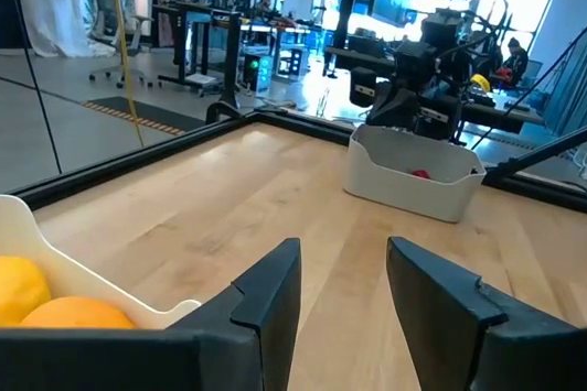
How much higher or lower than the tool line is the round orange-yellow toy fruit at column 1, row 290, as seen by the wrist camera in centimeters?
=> down 6.7
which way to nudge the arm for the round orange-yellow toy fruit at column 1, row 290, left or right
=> left
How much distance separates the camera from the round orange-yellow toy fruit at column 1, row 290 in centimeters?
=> 20.7
